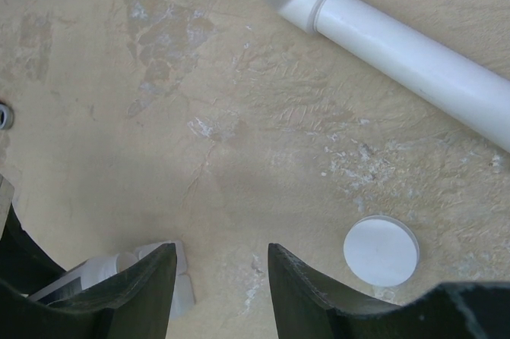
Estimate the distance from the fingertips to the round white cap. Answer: 100 mm
